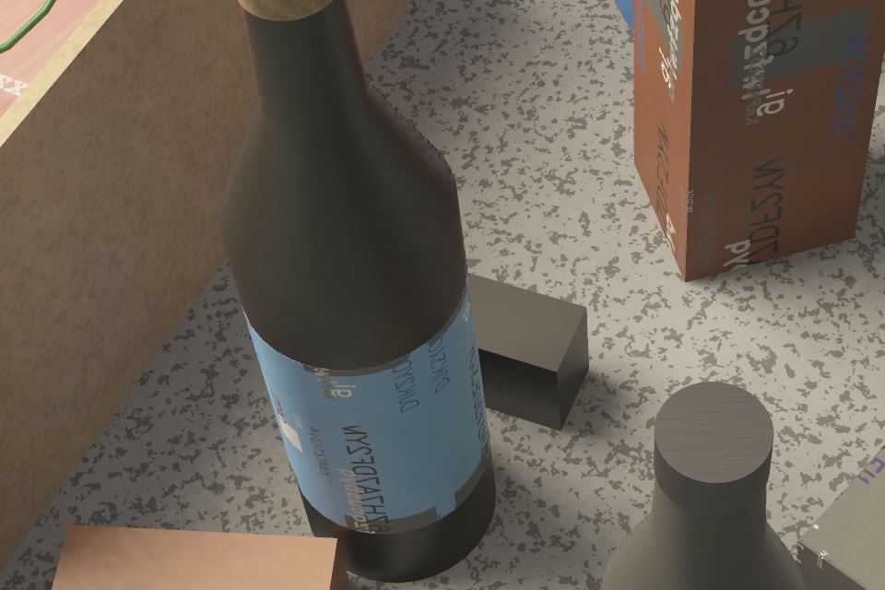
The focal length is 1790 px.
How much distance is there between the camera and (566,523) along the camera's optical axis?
0.702m

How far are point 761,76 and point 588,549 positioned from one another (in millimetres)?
192

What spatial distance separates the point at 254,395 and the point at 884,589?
0.916 feet

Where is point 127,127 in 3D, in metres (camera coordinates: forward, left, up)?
(0.684, 0.120, 0.064)

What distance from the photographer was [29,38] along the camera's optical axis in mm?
790

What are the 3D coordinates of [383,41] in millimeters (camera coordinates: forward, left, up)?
(863, 29, 122)

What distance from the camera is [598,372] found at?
0.742 metres

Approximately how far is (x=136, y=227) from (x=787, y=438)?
0.273 meters

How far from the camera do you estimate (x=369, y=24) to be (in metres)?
0.844

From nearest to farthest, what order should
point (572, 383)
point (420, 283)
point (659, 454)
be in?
point (659, 454) → point (420, 283) → point (572, 383)

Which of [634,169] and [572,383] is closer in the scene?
[572,383]

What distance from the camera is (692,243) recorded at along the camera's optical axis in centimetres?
74.3

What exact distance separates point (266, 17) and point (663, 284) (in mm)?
327

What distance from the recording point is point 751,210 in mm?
735

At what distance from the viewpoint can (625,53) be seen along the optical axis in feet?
2.772

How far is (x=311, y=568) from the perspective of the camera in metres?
0.665

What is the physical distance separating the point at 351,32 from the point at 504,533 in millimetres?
267

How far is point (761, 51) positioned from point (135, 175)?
245 mm

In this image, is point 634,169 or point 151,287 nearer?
point 151,287

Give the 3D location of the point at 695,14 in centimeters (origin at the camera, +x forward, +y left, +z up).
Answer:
(63.4, -8.9, 9.9)

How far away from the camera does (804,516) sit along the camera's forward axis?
69.5 centimetres

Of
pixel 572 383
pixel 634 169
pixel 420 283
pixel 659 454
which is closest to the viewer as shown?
pixel 659 454

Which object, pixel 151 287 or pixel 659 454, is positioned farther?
pixel 151 287
